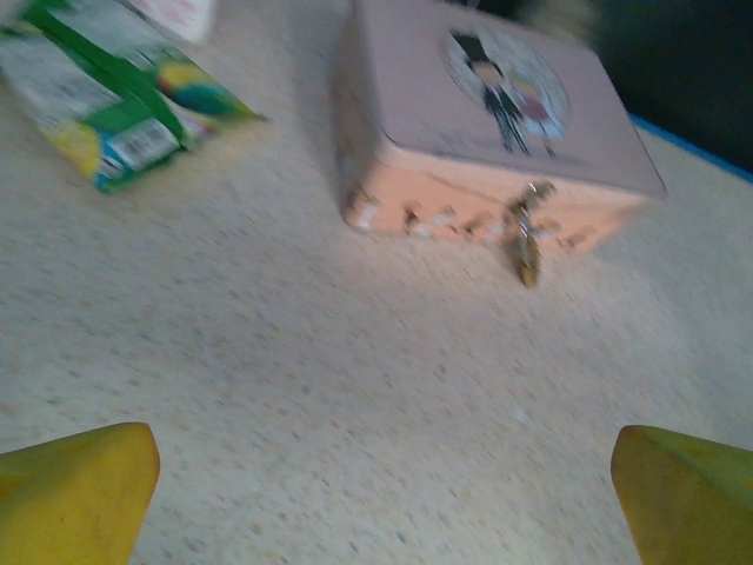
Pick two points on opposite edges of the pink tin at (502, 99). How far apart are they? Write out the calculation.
True span ≈ 19.0 cm
Edge pixels: (488, 241), (510, 23)
Span in pixels = √((510 - 488)² + (241 - 23)²) = 219 px
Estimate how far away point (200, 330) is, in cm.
26.6
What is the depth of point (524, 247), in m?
0.356
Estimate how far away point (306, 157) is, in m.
0.355
